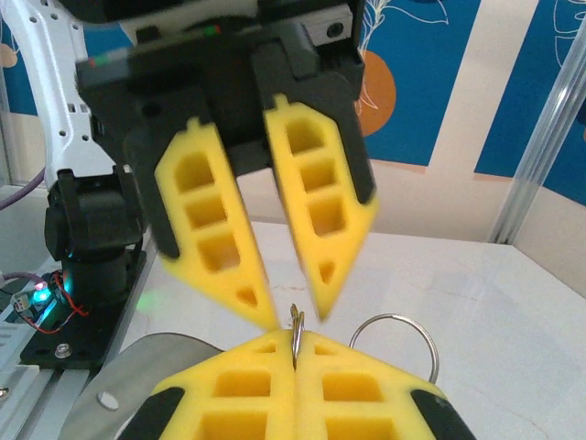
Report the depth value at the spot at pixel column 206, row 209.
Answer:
10.5 centimeters.
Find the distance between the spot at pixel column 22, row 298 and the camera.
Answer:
34.9 centimeters.
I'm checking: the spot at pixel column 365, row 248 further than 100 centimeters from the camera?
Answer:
No.
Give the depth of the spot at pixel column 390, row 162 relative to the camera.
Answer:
71.9 centimeters.
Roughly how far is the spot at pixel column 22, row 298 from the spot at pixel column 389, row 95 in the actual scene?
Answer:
62.2 centimeters.
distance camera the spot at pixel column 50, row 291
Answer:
37.7 centimeters.
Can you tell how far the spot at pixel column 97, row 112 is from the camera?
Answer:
11.1 centimeters.
